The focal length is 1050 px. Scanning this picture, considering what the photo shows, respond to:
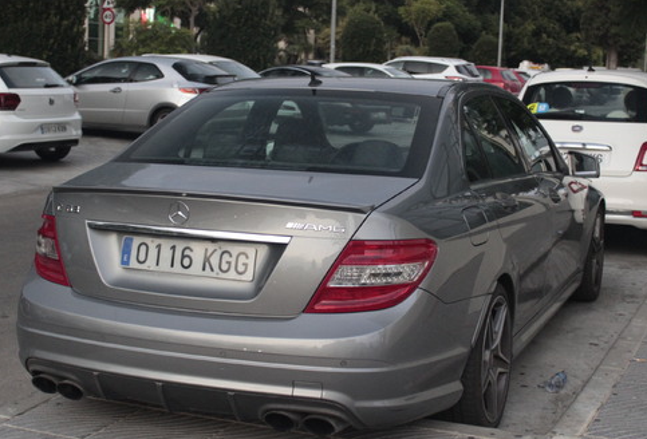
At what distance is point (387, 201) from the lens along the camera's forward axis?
13.1 ft

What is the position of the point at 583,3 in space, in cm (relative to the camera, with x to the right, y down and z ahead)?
(1689, -1406, 6785)

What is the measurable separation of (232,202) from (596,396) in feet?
7.13

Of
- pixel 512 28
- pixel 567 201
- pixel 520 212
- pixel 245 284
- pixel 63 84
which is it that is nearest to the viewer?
pixel 245 284

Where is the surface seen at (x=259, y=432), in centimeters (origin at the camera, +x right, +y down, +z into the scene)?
(-27, 90, 444)

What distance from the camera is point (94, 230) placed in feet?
13.6

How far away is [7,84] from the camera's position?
47.2 feet

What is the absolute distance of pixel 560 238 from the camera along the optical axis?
6.00 metres

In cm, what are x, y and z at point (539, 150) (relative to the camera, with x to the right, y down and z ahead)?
(127, -41, 618)

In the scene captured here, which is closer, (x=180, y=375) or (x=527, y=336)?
(x=180, y=375)

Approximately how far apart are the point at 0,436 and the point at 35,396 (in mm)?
687

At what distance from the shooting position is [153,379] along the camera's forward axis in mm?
3915

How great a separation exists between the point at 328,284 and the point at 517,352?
5.51 ft

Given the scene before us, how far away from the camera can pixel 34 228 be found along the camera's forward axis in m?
10.4

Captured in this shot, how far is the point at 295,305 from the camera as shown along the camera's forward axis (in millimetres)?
3822

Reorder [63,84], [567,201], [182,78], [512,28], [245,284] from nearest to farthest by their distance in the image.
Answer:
[245,284], [567,201], [63,84], [182,78], [512,28]

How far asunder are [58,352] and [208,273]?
2.34 feet

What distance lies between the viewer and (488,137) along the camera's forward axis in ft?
17.0

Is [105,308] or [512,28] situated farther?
[512,28]

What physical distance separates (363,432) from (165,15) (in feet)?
120

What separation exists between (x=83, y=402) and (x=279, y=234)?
5.01 ft

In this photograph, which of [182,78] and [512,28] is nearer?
[182,78]

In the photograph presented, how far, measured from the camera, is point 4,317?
22.0 feet
